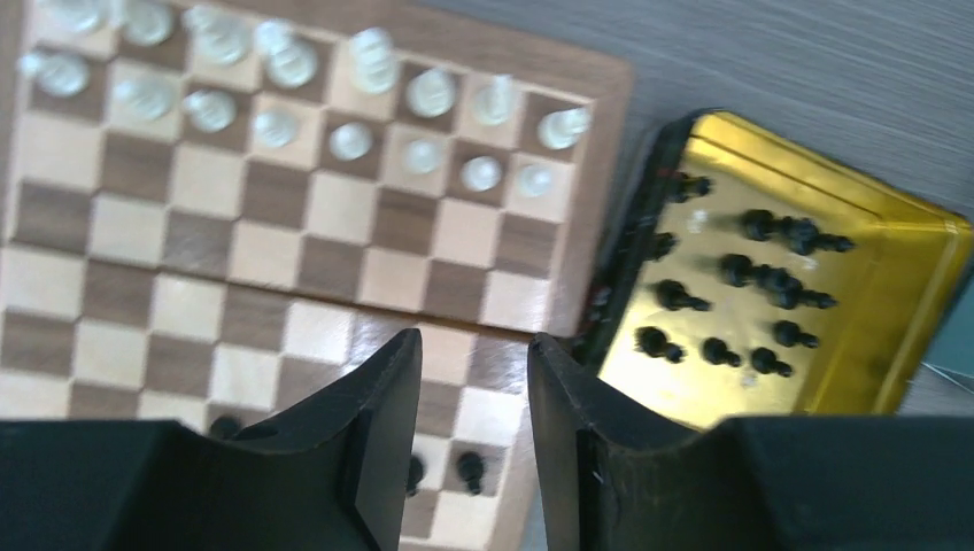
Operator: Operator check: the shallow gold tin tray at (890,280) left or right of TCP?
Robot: Right.
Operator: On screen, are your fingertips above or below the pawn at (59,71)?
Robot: Below.
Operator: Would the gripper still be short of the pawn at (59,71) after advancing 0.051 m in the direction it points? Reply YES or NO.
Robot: YES.
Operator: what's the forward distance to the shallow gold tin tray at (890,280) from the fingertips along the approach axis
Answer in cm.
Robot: 10.3 cm.
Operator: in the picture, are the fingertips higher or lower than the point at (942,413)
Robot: Higher.
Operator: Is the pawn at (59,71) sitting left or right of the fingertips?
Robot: Left.
